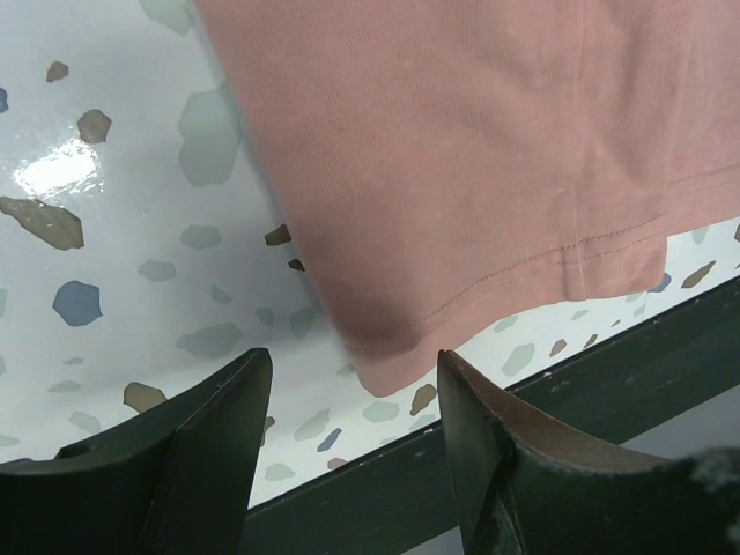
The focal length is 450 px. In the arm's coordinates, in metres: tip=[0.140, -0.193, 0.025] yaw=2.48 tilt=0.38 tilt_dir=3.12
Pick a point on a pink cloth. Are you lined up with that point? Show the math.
Pink cloth: at (479, 161)
Spot straight below the gripper: (341, 327)
Gap right in the picture ≈ 0.048 m
Gap up in the picture ≈ 0.054 m
Picture right, in the arm's axes = (cos(yaw), sin(yaw)) = (cos(2.48), sin(2.48)) = (-0.789, 0.614)
Picture up, in the arm's axes = (-sin(yaw), cos(yaw)) = (-0.614, -0.789)
Move = gap right × picture right + gap up × picture up = 0.048 × (-0.789, 0.614) + 0.054 × (-0.614, -0.789) = (-0.071, -0.013) m
New position = tip + move = (0.140, -0.193) + (-0.071, -0.013) = (0.069, -0.206) m
Distance to move = √((-0.071)² + (-0.013)²) = 0.072 m
Lined up (within 0.02 m)? 0.072 ≥ 0.02, so no
